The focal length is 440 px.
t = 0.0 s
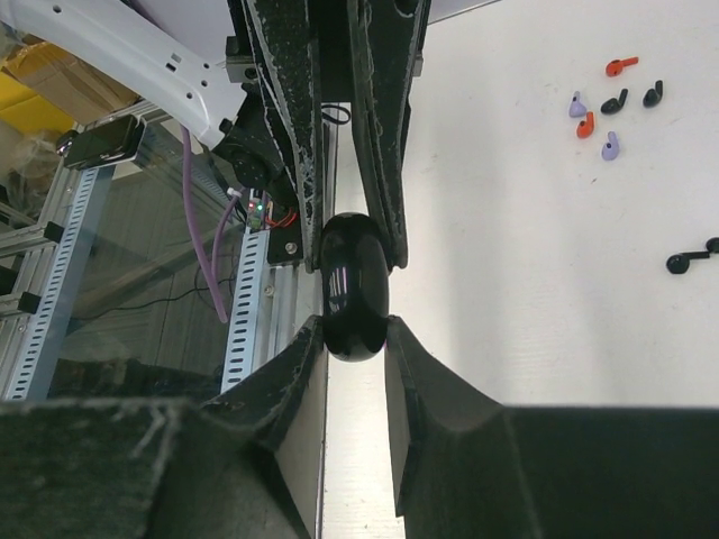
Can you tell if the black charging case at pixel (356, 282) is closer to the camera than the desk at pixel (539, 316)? Yes.
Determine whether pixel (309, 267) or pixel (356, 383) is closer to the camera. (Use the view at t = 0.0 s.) pixel (309, 267)
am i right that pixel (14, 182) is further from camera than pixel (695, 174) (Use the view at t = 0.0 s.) Yes.
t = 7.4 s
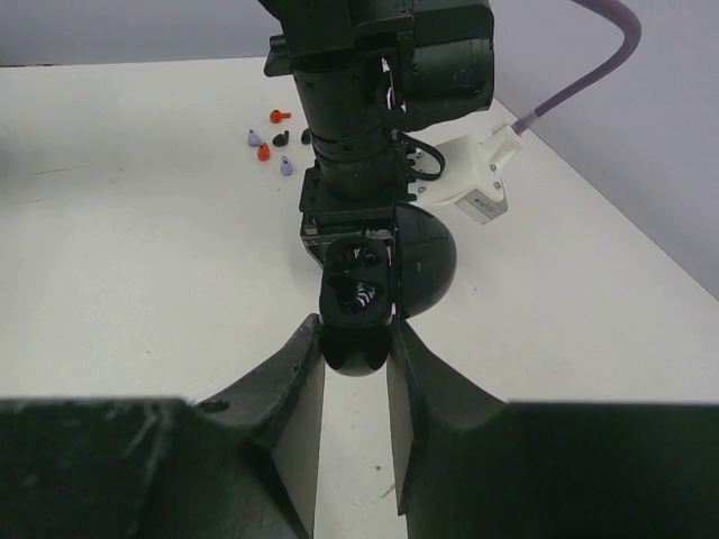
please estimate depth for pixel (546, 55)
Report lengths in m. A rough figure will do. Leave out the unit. 0.65
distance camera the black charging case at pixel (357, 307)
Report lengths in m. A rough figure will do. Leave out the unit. 0.13
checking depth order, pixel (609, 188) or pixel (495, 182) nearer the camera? pixel (495, 182)
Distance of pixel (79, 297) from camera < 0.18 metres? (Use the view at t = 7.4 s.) No.
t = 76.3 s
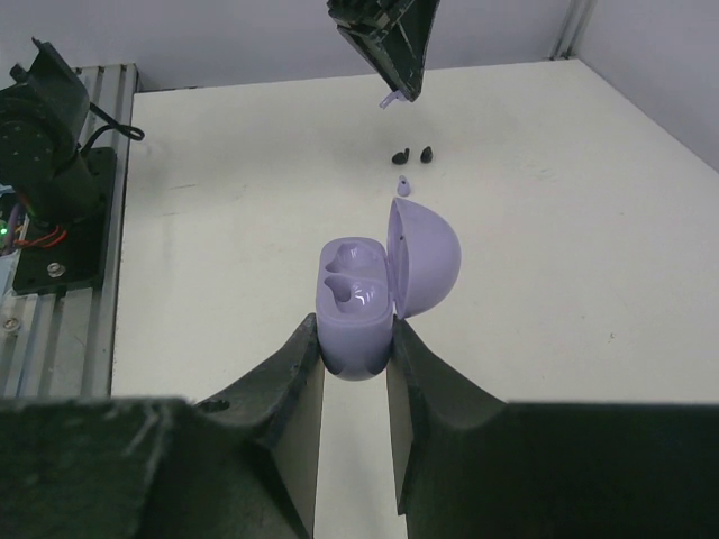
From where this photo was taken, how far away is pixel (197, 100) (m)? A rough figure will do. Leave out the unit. 0.58
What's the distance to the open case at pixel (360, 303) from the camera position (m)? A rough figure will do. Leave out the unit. 0.12
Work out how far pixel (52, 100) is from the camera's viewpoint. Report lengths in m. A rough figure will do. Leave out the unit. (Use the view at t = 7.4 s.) 0.50
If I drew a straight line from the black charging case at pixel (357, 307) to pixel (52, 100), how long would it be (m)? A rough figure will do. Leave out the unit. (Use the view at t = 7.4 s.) 0.56
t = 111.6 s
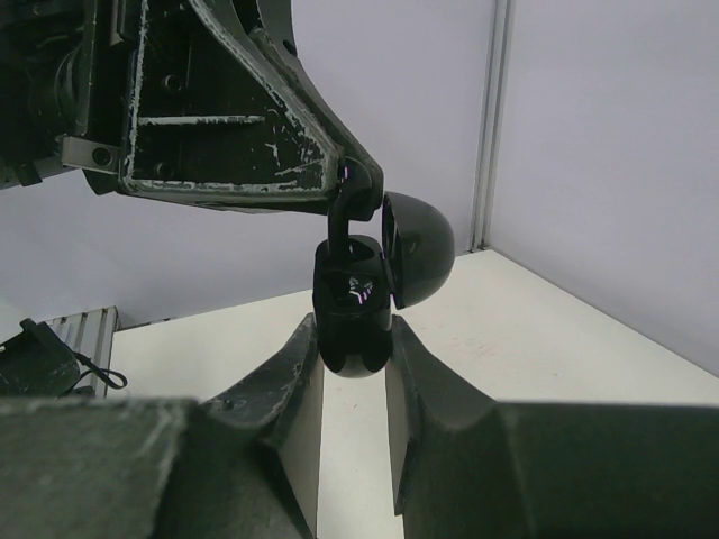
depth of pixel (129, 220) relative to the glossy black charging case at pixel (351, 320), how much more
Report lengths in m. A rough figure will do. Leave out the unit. 0.57
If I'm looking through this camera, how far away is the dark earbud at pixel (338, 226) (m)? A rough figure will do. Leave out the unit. 0.12
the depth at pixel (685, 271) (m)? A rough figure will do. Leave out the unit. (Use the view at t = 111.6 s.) 0.57
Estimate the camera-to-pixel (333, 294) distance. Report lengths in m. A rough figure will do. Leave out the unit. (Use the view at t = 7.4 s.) 0.13
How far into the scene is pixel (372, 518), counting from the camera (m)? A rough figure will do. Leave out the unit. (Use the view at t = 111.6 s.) 0.38
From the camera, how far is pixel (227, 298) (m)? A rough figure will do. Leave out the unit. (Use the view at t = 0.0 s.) 0.54
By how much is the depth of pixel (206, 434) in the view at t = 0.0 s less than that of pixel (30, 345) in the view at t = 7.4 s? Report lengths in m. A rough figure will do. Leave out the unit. 0.29
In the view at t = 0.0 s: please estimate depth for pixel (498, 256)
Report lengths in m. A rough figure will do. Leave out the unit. 0.42
